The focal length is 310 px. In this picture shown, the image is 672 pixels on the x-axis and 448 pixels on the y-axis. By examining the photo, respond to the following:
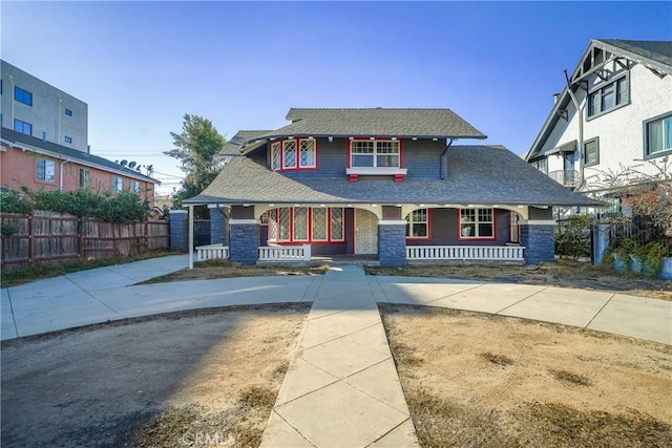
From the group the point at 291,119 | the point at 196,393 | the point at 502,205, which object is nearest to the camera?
the point at 196,393

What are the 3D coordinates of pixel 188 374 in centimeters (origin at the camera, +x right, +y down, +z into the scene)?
(-170, 173, 362)

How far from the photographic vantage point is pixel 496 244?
14.5 metres

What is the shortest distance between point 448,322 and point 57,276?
39.5 ft

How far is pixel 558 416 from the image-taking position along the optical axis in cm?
279

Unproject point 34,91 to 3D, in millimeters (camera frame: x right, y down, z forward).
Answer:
(-25577, -11209, 26672)

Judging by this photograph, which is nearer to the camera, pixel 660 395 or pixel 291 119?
pixel 660 395

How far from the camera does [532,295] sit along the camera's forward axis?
296 inches

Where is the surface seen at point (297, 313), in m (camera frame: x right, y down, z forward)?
(-0.73, 1.71, 6.02)

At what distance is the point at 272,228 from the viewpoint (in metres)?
14.4

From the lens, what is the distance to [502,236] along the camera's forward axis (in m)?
14.7

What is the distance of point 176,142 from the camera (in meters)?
23.5

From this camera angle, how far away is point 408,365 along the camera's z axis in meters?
3.77

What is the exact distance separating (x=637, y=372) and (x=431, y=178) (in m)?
11.0

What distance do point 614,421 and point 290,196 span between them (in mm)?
10658

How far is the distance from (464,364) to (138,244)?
1652 centimetres

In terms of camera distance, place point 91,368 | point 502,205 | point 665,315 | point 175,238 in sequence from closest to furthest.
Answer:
point 91,368 < point 665,315 < point 502,205 < point 175,238

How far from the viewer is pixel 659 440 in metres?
2.50

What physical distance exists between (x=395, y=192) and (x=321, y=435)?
36.3 feet

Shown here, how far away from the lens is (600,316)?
5.87 m

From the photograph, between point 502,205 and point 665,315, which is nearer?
point 665,315

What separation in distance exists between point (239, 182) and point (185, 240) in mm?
7318
